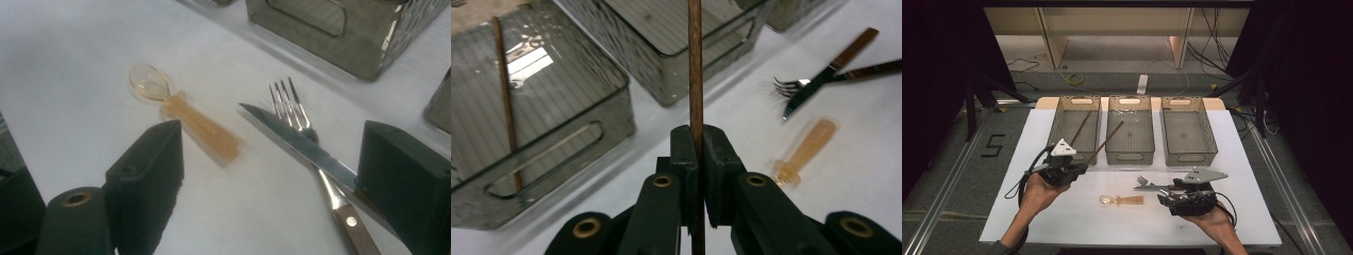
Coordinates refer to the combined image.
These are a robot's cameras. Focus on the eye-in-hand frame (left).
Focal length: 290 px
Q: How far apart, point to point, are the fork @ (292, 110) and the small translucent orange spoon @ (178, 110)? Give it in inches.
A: 3.7in.
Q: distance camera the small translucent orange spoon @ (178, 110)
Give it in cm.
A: 23.8cm.
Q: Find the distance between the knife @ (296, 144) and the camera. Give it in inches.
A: 8.1in.
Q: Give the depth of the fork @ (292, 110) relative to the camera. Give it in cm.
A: 22.8cm.
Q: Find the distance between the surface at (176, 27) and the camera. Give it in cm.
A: 31.6cm.
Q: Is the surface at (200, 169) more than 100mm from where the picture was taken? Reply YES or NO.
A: YES.
